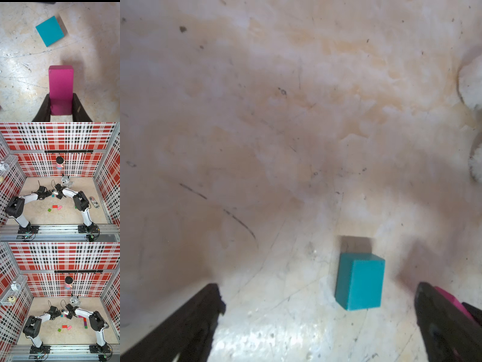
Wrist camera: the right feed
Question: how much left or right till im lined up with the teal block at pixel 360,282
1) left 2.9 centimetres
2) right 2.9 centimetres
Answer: 2

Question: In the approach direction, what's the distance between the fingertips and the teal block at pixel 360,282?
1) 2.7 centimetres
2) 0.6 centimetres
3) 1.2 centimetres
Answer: 1

